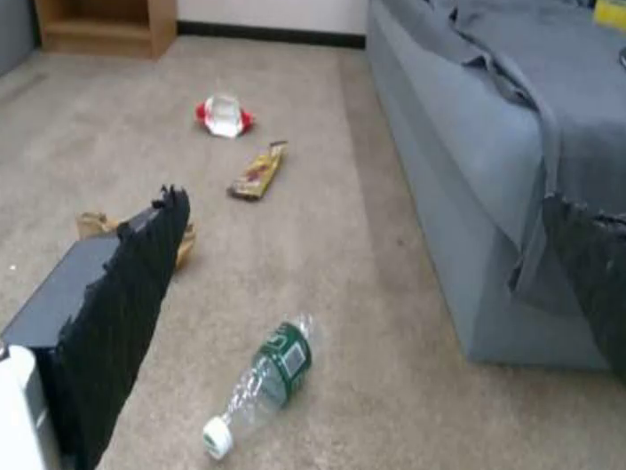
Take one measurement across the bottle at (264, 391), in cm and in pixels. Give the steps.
True size ≈ 6.3 cm
Edges: (242, 376), (284, 405)
Size in the image = sqrt((284 - 242)^2 + (405 - 376)^2) = 51 px
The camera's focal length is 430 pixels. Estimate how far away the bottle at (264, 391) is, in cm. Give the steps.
Distance = focal length * true size / size in the image = 430 * 6.3 / 51 = 53.1 cm
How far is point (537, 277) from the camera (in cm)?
49.0
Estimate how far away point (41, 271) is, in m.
0.715
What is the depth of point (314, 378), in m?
0.606
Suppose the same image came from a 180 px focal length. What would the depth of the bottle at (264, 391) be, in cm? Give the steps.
Distance = focal length * true size / size in the image = 180 * 6.3 / 51 = 22.2 cm
